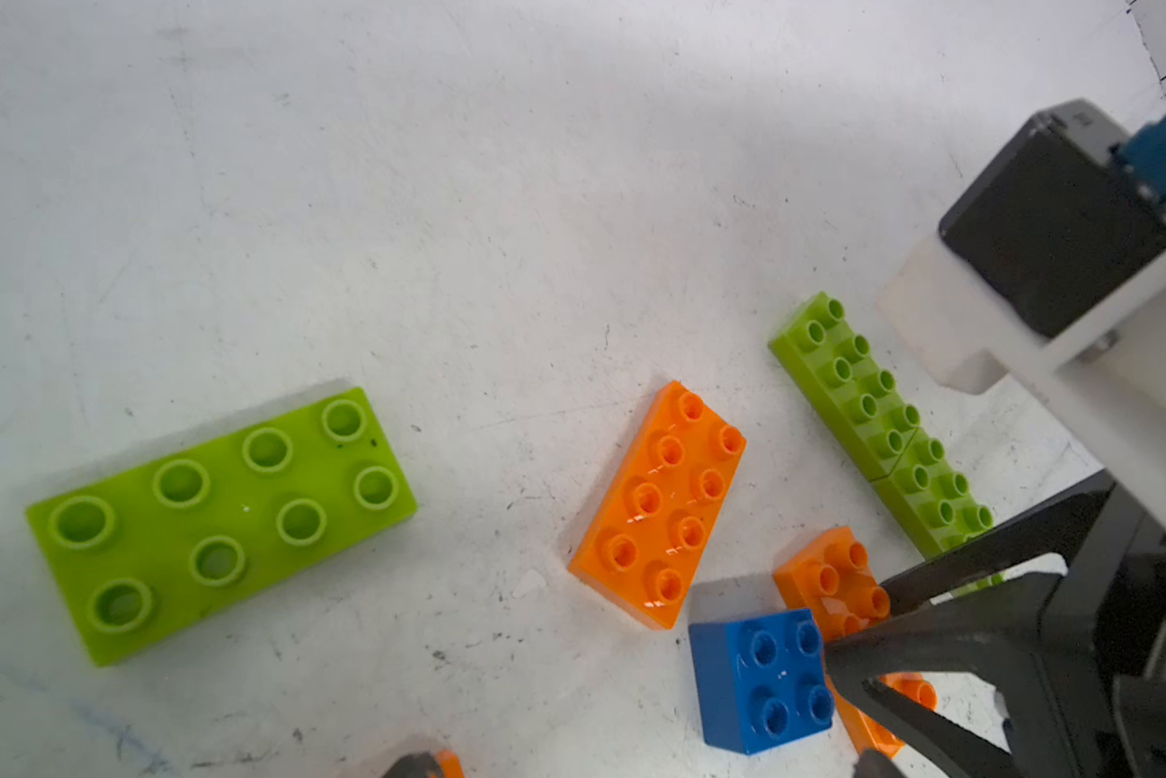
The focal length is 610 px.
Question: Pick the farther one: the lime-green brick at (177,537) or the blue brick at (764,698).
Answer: Farther: the blue brick

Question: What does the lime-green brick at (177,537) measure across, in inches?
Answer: Looks like 1.2 in.

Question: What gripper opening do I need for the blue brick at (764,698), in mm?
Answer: About 36 mm.

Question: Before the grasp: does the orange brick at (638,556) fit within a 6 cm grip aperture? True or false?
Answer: true

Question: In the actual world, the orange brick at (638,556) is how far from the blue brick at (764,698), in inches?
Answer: Somewhere around 1.9 in.

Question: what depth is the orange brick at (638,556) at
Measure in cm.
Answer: The depth is 16.5 cm.

